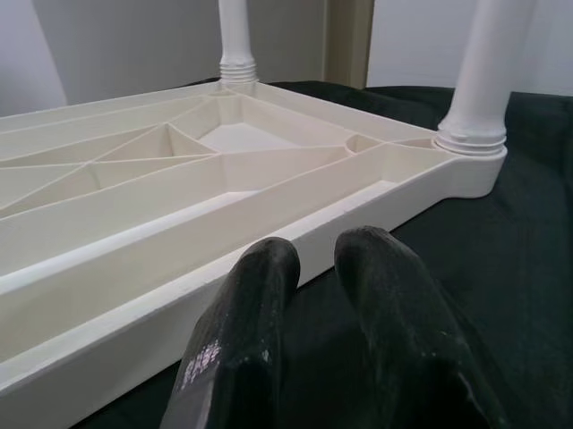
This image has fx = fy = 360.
Measure how far the spot at pixel (91, 170) and the spot at pixel (372, 155) are from each other. (in centimetres) Round it. Just the number.
18

Give me the depth of the spot at pixel (529, 284). (in centimetres) Round it. Just the number.
17

Please report the distance between the lens and the spot at pixel (372, 155). (in centimetres) Round it. Just the number.
24

